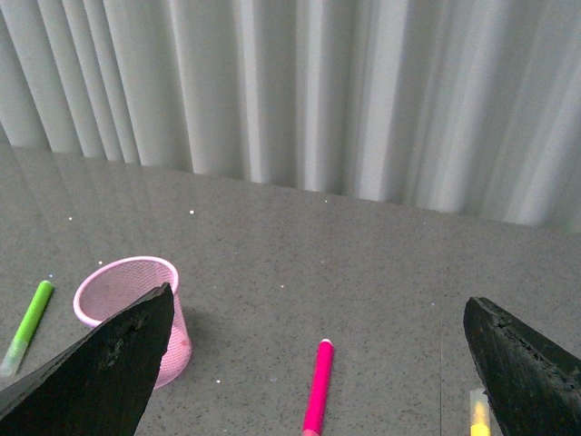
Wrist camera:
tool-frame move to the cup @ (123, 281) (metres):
left: 0.176; down: 0.163; forward: 0.208
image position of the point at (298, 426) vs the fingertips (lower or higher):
lower
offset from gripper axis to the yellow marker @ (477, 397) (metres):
right: 0.166; down: 0.240
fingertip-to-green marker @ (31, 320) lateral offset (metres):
left: 0.308
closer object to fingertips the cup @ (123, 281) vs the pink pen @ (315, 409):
pink pen
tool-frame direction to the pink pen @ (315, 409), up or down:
down
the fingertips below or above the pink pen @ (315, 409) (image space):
above
